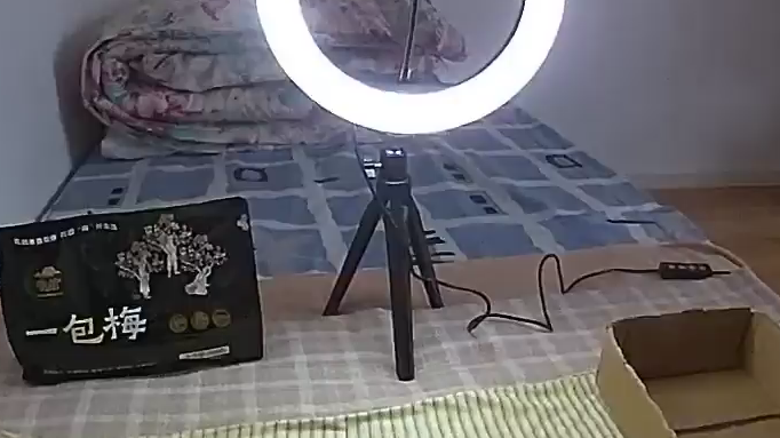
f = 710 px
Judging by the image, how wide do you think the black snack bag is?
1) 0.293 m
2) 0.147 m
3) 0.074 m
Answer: 2)
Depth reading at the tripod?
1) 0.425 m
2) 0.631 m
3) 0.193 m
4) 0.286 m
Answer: 2)
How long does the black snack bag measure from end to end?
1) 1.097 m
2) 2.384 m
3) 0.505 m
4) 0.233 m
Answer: 4)
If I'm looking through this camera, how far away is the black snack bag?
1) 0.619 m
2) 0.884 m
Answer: 1)
